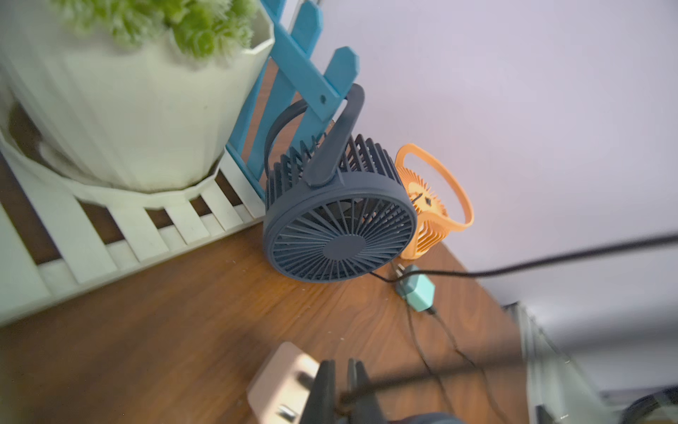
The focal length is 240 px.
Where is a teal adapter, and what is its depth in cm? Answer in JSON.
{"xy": [415, 289], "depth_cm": 28.4}
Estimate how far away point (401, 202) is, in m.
0.164
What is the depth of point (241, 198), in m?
0.222
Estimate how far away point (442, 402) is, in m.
0.252
